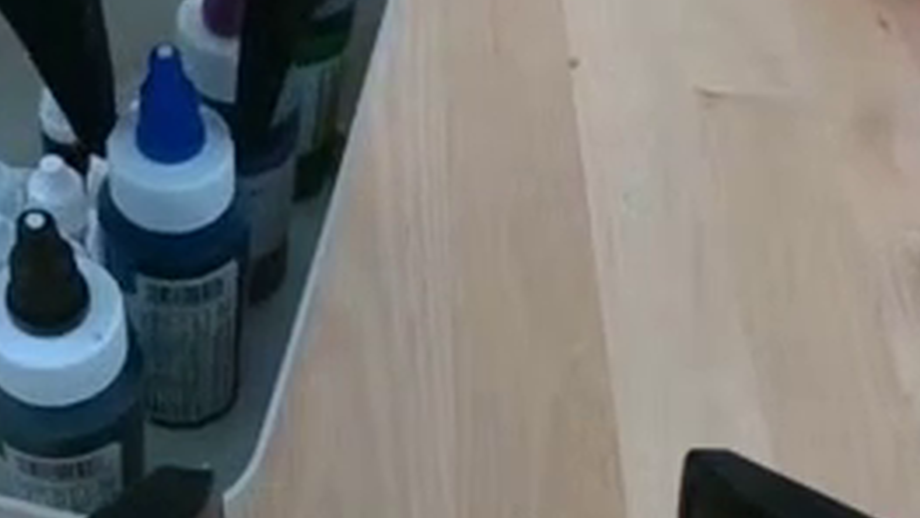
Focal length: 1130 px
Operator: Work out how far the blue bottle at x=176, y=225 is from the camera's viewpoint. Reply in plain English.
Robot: About 24.0 cm from the camera.
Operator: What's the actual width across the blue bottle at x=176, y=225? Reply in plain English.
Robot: Just about 3.2 cm.
